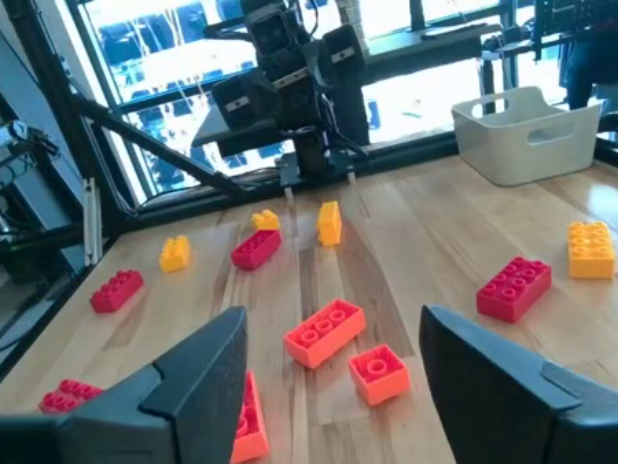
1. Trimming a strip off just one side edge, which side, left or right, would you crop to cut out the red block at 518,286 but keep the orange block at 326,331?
right
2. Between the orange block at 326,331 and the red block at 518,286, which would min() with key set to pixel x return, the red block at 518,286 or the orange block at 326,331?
the orange block
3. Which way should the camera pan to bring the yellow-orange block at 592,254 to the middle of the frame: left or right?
right
